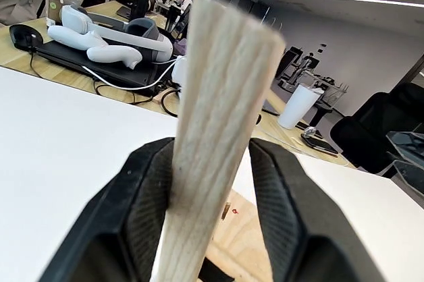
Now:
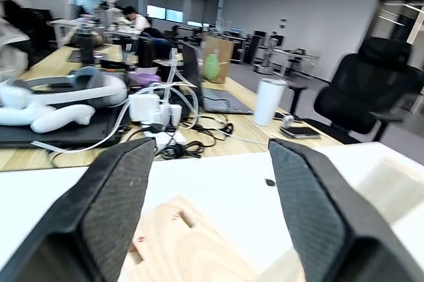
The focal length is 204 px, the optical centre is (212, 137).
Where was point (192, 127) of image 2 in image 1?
hidden
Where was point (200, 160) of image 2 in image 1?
hidden
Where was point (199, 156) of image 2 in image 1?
hidden
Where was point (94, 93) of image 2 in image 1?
[146, 43]
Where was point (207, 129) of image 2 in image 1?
hidden
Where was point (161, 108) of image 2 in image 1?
hidden
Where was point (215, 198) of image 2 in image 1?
hidden
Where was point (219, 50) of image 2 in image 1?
hidden
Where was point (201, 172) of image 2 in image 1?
hidden
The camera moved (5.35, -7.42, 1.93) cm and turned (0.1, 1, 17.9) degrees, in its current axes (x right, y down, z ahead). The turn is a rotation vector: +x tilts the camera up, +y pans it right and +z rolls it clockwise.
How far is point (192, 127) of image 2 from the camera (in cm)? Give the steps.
Same point in image 1: hidden, so can't triangulate
Depth by eye ≈ 68.4 cm
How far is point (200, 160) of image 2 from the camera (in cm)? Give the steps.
Same point in image 1: hidden, so can't triangulate
Depth by eye ≈ 52.3 cm
